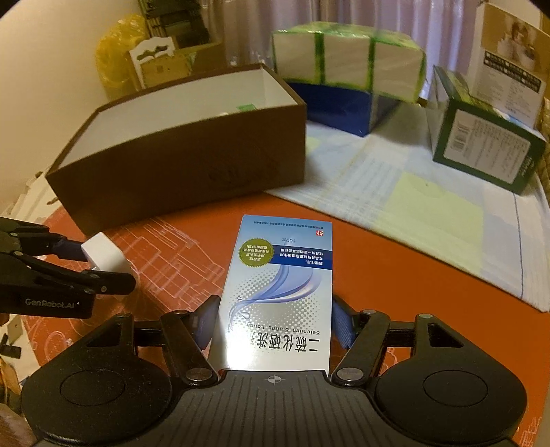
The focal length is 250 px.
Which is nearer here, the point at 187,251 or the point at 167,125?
the point at 187,251

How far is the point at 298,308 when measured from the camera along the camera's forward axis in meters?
0.12

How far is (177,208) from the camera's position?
32.8 centimetres

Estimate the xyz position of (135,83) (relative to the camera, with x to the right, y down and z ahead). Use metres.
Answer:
(-0.802, -0.822, 1.163)

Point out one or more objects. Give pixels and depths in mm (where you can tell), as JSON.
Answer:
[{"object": "dark green carton", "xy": [488, 144]}, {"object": "pale cloth", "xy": [430, 206], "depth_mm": 306}, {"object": "blue box", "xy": [343, 106], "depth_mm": 408}]

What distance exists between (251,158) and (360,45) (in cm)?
25.2

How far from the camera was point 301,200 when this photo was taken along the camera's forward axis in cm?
32.5

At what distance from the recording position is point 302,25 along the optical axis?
1.300 ft

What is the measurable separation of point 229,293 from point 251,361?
0.124 feet

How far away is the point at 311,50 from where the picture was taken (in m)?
0.35

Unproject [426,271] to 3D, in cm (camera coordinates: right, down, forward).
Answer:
(16.7, 5.1, 24.5)

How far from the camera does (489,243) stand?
25.5cm

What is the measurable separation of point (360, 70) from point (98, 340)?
443mm

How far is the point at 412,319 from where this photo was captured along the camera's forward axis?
211 millimetres

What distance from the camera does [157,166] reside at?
0.27 m

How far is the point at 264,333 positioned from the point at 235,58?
2000mm

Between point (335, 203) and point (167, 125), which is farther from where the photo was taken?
point (167, 125)
